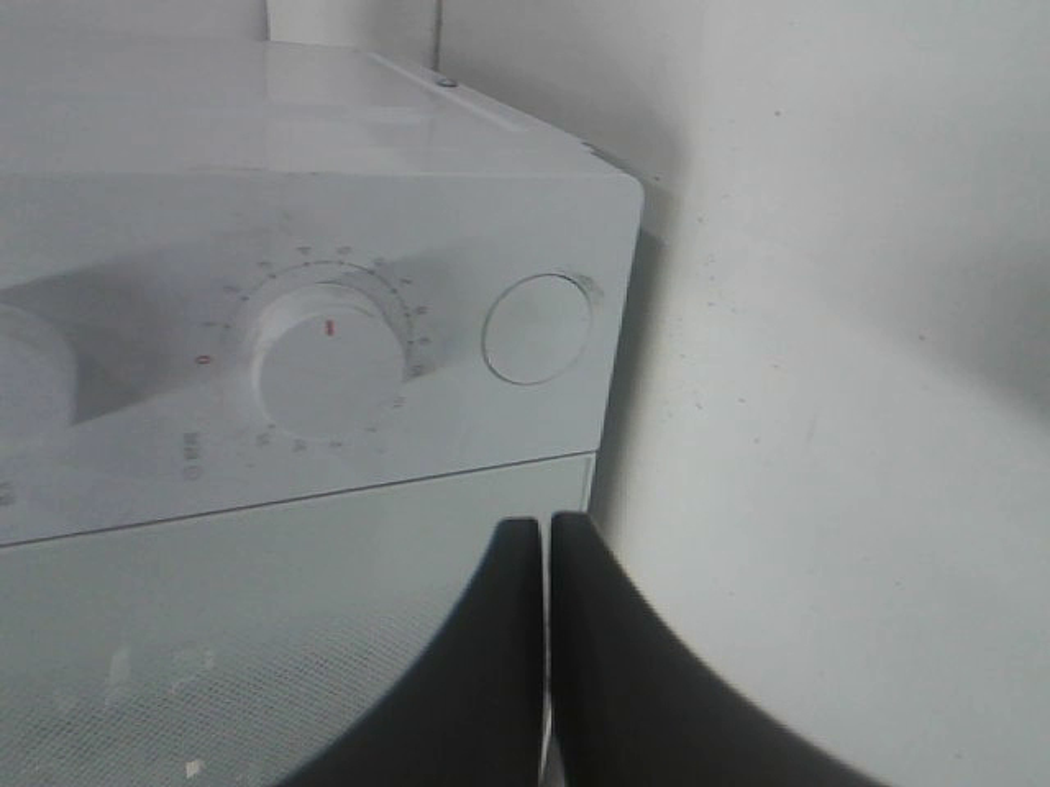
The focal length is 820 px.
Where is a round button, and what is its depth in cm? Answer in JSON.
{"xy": [537, 328], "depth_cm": 23.9}
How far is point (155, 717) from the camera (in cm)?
24.6
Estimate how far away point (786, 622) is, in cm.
21.5
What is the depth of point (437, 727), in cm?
7.1
